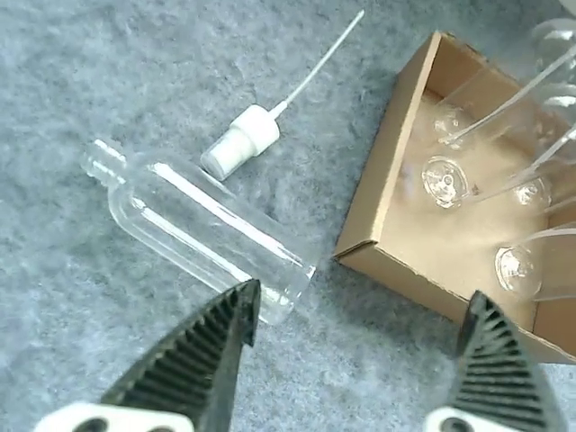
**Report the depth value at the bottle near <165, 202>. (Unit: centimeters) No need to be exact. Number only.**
20

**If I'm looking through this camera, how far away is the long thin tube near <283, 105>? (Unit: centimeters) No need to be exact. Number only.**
23

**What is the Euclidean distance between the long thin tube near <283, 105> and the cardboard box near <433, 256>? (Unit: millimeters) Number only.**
129

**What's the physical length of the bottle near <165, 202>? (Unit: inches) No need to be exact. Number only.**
5

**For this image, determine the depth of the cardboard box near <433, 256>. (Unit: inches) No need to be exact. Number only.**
10

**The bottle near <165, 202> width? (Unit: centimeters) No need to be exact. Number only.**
5

